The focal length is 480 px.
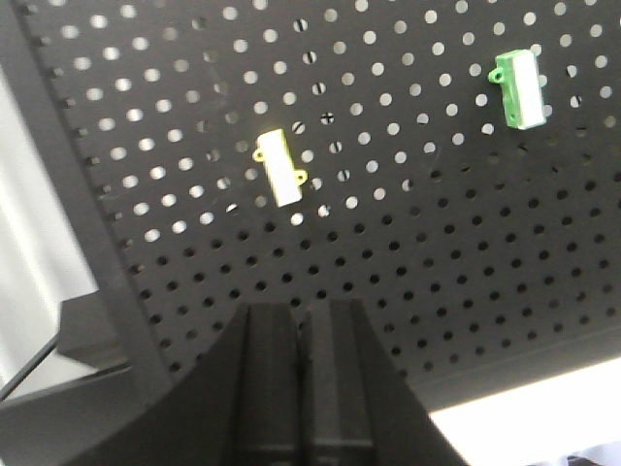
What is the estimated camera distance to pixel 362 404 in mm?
76

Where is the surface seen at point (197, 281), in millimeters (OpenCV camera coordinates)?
(-58, 39, 270)

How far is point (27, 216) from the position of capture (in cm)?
98.3

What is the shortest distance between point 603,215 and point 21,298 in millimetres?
1085

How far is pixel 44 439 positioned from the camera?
1.060ft

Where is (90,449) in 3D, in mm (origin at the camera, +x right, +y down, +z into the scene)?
(-29, 33, 67)

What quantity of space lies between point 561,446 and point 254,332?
0.831ft

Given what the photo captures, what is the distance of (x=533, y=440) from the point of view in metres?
0.271

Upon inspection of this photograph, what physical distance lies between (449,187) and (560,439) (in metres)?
0.154

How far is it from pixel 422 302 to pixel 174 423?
228 mm

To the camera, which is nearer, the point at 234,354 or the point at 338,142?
the point at 234,354

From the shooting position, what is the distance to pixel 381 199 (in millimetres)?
260

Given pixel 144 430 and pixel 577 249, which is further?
pixel 577 249

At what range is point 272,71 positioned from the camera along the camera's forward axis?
0.796ft

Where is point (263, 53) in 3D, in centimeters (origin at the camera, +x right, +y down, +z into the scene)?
(-1.9, -7.9, 24.0)

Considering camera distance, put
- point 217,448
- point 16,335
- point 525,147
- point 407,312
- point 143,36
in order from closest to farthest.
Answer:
point 217,448, point 143,36, point 525,147, point 407,312, point 16,335

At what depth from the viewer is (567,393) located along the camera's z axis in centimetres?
28.2

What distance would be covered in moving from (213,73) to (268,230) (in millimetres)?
88

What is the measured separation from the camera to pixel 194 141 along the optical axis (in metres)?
0.250

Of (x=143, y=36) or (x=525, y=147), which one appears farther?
(x=525, y=147)

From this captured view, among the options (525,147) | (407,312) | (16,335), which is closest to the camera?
(525,147)

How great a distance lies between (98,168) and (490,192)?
0.209m

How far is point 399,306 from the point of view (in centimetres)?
27.7
